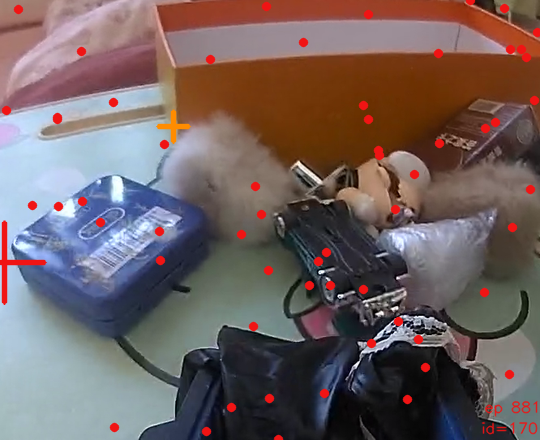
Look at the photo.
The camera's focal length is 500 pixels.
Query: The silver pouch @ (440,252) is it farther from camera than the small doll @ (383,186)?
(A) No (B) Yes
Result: A
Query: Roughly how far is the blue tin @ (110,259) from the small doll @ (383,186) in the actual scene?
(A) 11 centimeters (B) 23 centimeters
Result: A
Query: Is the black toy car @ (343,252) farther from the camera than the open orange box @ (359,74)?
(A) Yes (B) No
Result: B
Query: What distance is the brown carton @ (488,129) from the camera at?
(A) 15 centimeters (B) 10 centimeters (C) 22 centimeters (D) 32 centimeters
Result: C
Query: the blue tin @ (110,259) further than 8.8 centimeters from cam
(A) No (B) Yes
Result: B
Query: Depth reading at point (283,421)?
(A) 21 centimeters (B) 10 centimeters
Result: B
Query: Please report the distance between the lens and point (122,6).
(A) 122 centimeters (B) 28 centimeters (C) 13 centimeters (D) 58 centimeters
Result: D
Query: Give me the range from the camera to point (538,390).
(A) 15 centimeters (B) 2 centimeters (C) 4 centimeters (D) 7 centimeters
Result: A
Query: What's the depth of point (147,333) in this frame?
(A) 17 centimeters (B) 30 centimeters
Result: A
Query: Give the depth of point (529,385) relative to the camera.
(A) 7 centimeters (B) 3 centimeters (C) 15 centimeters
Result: C
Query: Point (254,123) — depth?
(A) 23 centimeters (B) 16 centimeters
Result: A
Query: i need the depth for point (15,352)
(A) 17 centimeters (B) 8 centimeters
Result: A
